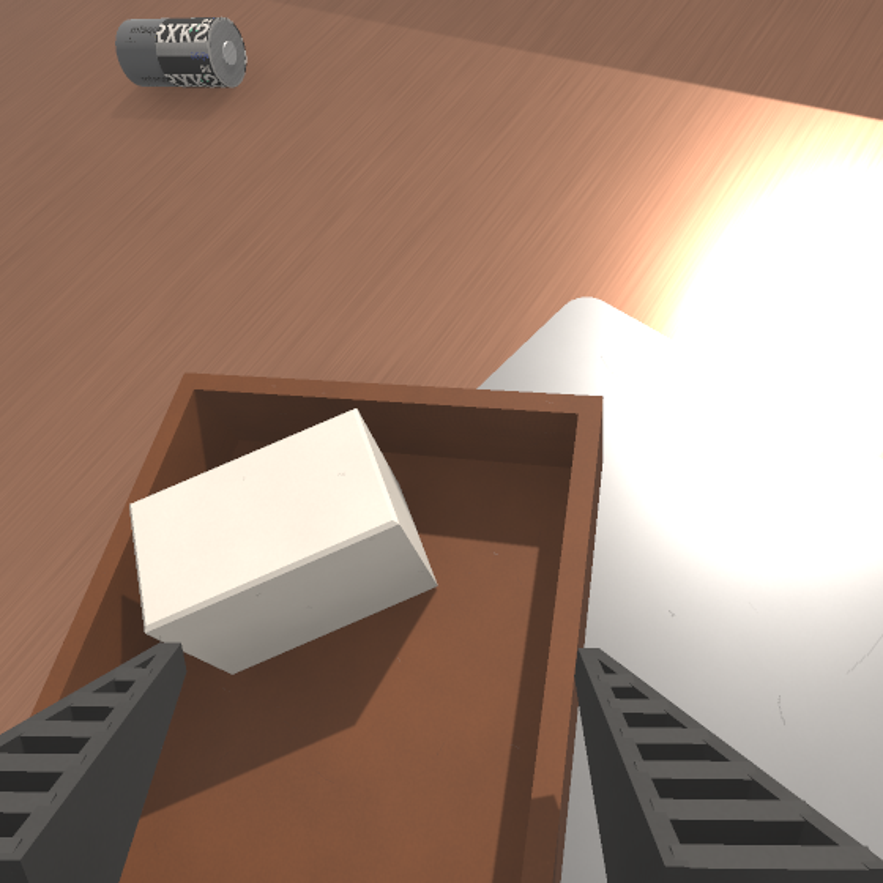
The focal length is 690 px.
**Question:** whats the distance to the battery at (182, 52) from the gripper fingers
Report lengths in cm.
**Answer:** 35.7 cm.

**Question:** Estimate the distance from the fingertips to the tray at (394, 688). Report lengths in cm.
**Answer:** 7.0 cm.

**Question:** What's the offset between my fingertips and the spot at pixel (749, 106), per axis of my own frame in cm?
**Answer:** 14.3 cm to the right; 9.7 cm up; 22.5 cm forward.

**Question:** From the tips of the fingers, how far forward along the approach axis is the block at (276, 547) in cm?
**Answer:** 4.1 cm.

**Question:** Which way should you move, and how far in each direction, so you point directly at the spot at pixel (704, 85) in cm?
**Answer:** 12.8 cm to the right; 10.5 cm up.

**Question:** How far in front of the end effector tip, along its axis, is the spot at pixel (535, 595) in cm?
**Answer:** 6.1 cm.

